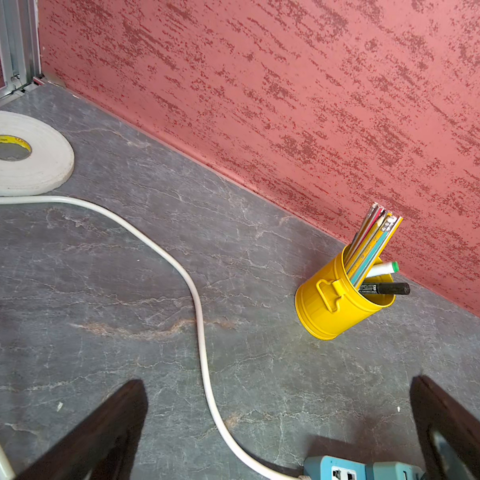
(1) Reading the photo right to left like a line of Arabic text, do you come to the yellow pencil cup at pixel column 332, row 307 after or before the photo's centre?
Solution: Before.
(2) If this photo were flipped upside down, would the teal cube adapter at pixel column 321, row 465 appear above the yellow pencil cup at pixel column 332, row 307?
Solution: Yes.
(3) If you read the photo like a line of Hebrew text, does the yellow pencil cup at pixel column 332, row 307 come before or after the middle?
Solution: Before.
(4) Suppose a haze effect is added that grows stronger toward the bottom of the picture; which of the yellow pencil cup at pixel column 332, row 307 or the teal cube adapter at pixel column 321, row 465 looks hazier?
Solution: The teal cube adapter.
